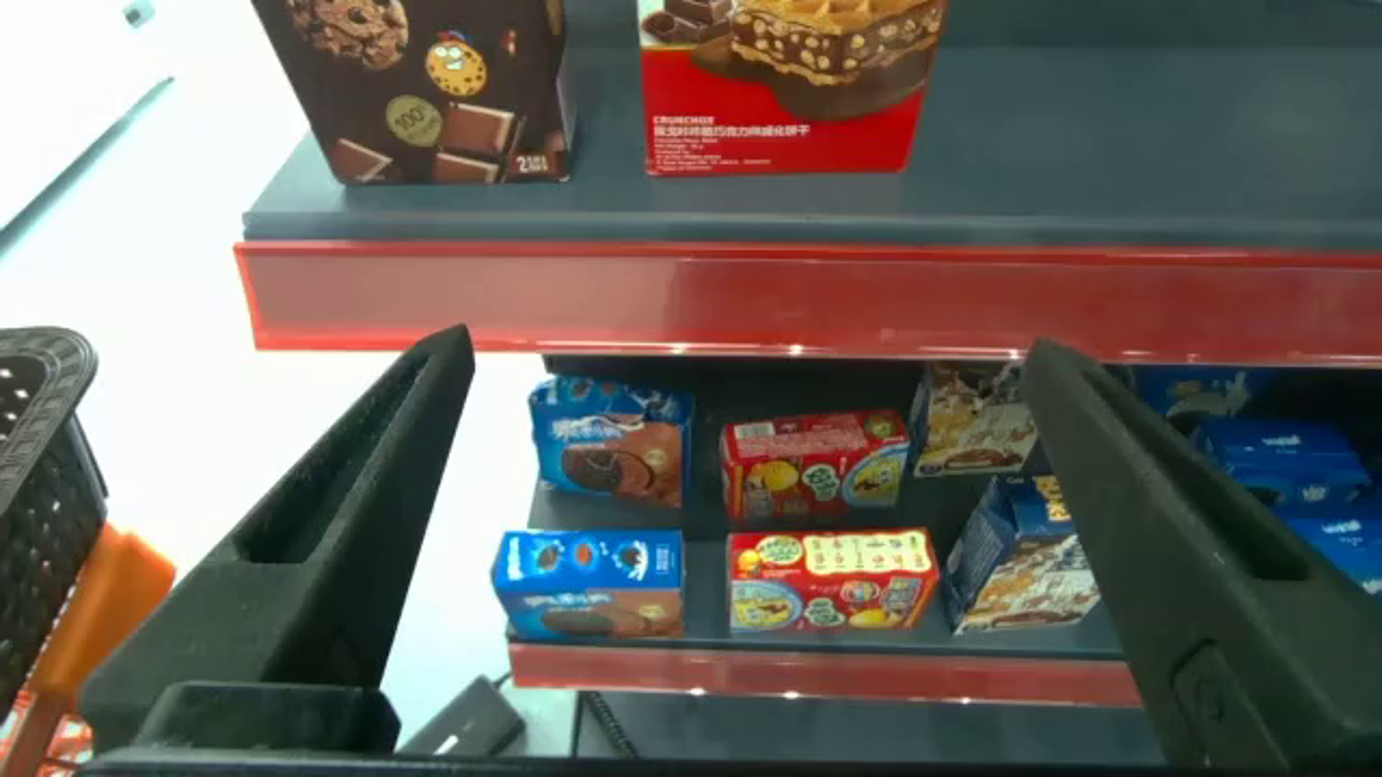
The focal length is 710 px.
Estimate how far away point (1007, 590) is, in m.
0.506
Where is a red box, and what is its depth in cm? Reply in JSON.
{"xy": [808, 465], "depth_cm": 55.1}
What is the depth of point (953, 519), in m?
0.583
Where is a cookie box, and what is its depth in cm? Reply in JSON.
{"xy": [817, 581], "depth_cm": 49.5}
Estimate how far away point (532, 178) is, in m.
0.265
